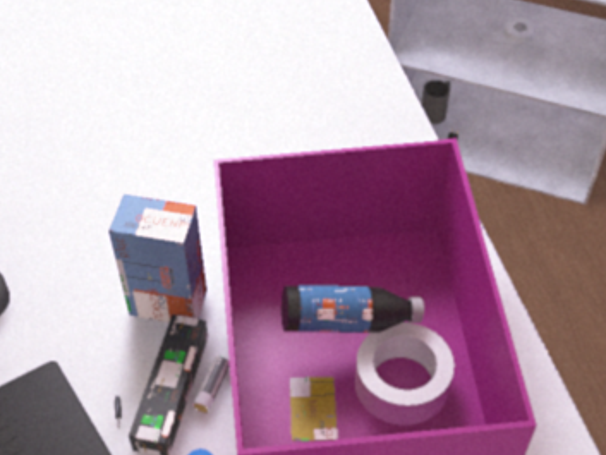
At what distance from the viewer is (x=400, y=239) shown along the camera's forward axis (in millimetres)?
1361

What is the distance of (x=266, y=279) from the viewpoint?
4.326ft

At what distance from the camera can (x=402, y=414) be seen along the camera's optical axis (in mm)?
1162

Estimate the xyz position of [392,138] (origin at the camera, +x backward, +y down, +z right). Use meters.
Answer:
(-1.487, -0.130, 0.131)

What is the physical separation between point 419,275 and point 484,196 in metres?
1.189

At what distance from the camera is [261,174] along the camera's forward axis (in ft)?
4.095

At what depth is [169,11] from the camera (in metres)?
1.671

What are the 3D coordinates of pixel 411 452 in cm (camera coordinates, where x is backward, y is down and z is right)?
(-101.0, 22.8, 11.0)

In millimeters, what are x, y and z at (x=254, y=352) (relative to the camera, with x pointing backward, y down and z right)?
(-1245, 156, -60)

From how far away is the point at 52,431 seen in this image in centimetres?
116.4

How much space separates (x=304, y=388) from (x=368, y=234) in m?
0.256

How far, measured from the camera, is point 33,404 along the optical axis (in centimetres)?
118.7

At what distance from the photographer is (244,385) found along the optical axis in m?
1.215

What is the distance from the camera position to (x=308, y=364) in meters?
1.234

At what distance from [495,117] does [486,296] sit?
5.143 ft
